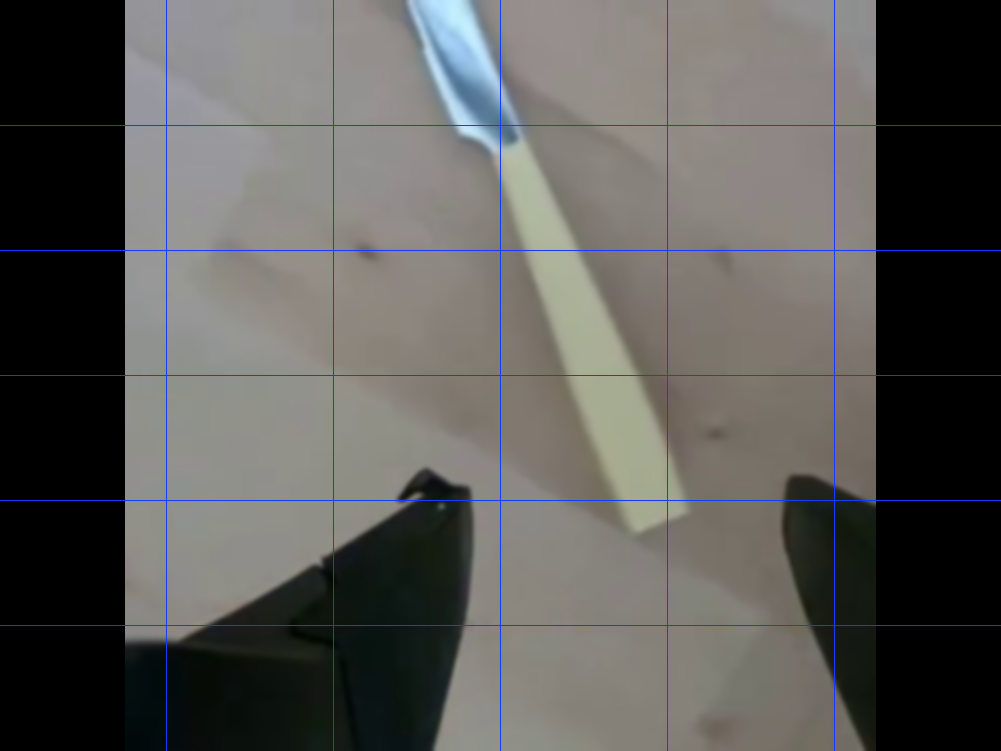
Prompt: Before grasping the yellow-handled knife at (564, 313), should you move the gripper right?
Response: No.

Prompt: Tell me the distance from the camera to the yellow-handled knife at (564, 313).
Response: I'd estimate 19.1 cm.

